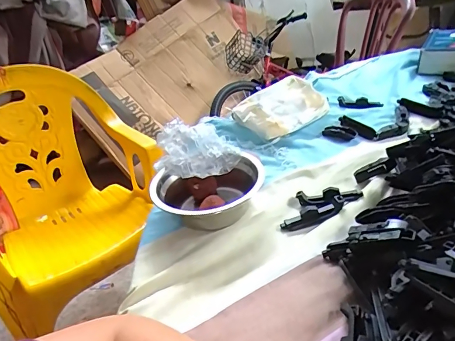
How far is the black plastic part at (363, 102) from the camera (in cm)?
66.8
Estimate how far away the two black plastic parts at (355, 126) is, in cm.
59.6
